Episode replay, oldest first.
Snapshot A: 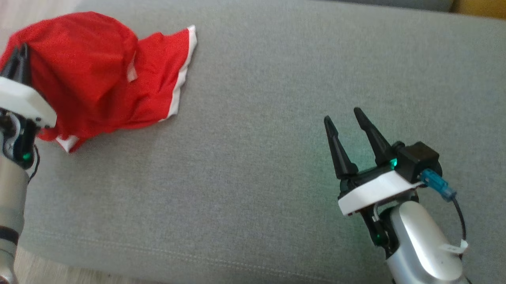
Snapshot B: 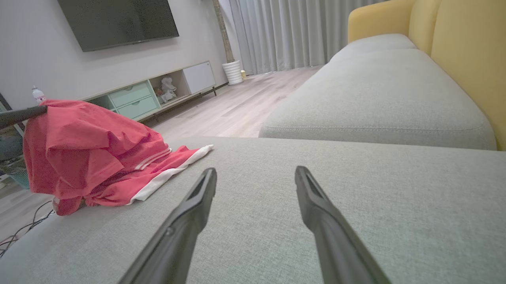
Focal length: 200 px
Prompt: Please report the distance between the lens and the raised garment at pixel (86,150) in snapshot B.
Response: 1.0 ft.

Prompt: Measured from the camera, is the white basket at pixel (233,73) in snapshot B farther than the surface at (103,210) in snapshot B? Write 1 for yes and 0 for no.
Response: 1

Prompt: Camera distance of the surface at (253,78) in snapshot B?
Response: 12.0 ft.

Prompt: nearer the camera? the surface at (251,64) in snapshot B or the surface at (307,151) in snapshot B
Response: The surface at (307,151) in snapshot B.

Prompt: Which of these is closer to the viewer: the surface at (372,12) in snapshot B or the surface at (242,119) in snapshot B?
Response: The surface at (242,119) in snapshot B.

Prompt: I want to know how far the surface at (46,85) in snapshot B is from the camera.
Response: 5.1 ft.

